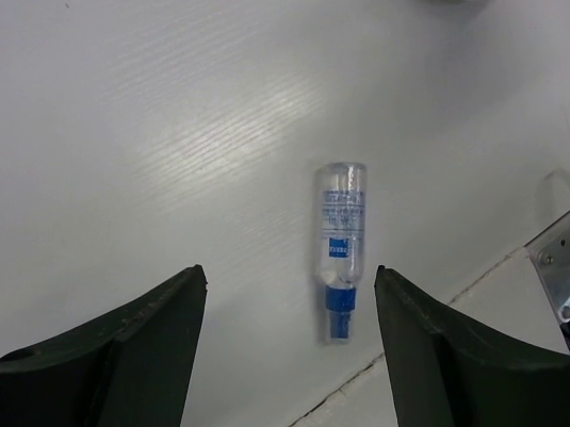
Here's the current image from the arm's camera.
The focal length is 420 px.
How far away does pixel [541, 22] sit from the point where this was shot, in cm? approximately 39.5 cm
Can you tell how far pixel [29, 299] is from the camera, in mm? approximately 256 mm
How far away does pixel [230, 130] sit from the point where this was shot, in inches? approximately 11.7 in
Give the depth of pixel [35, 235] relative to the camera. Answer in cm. approximately 25.9 cm
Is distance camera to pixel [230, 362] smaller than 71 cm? yes
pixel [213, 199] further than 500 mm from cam no
